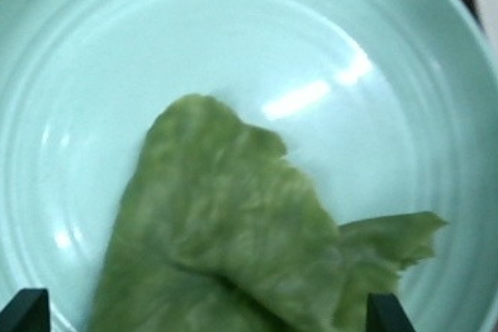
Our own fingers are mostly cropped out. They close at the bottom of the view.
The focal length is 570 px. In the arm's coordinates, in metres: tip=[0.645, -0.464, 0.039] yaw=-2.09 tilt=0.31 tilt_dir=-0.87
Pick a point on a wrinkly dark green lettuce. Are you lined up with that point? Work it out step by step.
Wrinkly dark green lettuce: pixel (231, 281)
Spot straight below the gripper: (205, 313)
Gap right in the image: about 0.008 m
Gap up in the image: about 0.009 m
Image right, in the arm's axes = (cos(yaw), sin(yaw)) = (cos(-2.09), sin(-2.09)) = (-0.496, -0.868)
Image up, in the arm's axes = (-sin(yaw), cos(yaw)) = (0.868, -0.496)
Move = gap right * image right + gap up * image up = 0.008 * (-0.496, -0.868) + 0.009 * (0.868, -0.496) = (0.004, -0.011) m
Goal = tip + move = (0.645, -0.464) + (0.004, -0.011) = (0.649, -0.475) m
Distance to move = sqrt(0.004^2 + (-0.011)^2) = 0.012 m
Lined up (within 0.02 m)? 0.012 < 0.02, so yes
